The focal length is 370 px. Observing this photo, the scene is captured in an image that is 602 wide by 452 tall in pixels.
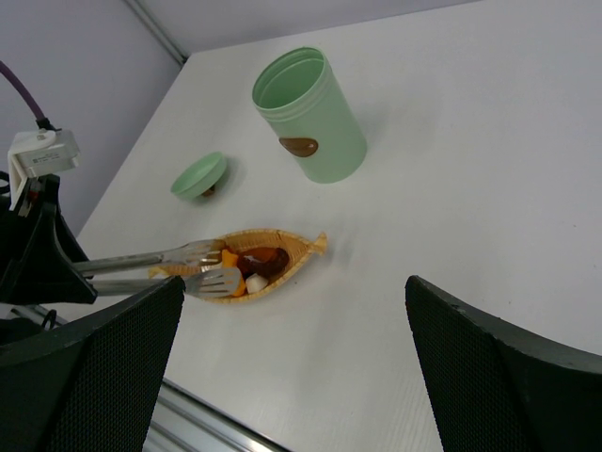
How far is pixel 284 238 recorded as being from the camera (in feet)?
1.610

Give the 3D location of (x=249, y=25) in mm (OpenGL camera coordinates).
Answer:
(-117, 466, -839)

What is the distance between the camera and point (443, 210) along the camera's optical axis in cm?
44.3

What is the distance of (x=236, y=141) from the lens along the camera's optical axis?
27.31 inches

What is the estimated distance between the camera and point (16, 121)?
732mm

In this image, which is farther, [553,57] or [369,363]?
[553,57]

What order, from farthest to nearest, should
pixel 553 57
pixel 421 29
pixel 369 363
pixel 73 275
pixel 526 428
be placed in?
1. pixel 421 29
2. pixel 553 57
3. pixel 369 363
4. pixel 73 275
5. pixel 526 428

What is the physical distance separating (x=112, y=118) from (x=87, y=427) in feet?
3.137

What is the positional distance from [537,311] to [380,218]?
0.200 m

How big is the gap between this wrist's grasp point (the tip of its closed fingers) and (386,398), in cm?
28.5

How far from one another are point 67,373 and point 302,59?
18.56 inches

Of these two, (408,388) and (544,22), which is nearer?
(408,388)

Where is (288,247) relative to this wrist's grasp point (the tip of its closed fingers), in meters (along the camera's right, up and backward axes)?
(-0.013, -0.004, -0.342)

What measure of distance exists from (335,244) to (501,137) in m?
0.246

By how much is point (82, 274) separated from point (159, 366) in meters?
0.326

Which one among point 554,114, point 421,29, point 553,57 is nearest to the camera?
point 554,114

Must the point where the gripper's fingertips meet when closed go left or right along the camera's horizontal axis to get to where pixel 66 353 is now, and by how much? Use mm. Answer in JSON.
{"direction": "left", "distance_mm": 45}

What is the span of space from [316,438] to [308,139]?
0.342 meters

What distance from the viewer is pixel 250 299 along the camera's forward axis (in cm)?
47.1

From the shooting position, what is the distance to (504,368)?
0.077 meters

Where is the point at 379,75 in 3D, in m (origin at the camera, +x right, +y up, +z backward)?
(0.130, 0.254, -0.607)

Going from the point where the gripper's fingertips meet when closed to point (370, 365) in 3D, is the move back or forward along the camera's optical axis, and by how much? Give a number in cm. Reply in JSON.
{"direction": "forward", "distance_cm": 24.6}

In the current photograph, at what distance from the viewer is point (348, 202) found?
20.15 inches

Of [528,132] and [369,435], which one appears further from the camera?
[528,132]

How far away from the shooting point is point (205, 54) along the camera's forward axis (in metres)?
0.937

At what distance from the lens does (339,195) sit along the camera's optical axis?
1.719 ft

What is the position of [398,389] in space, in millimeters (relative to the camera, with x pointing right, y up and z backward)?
(99, -162, -371)
